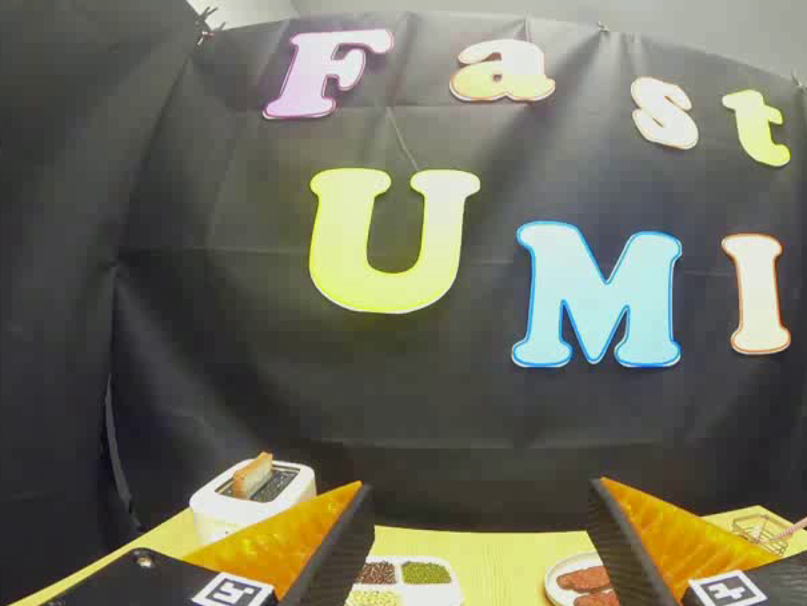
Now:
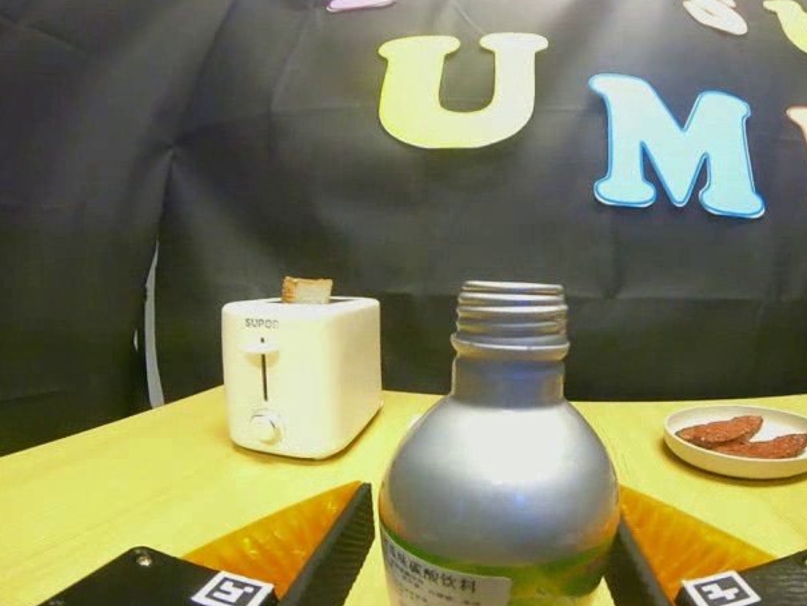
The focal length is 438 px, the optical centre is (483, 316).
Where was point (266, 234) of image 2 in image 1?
[209, 372]
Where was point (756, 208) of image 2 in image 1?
[672, 356]
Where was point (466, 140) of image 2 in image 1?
[390, 306]
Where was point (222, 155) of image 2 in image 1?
[164, 284]
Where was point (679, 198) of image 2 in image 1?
[594, 355]
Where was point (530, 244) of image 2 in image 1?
[448, 403]
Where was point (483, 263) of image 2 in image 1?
[407, 420]
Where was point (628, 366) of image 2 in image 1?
[536, 504]
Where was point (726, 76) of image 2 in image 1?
[664, 204]
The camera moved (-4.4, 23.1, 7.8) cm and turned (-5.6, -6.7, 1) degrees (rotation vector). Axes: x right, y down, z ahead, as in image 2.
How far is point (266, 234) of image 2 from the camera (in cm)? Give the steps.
In image 1: (209, 372)
Lens distortion: too large to triangulate
Depth by eye ~ 71.0 cm
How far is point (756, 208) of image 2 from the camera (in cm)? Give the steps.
In image 1: (672, 356)
Lens distortion: too large to triangulate
Depth by eye ~ 67.1 cm
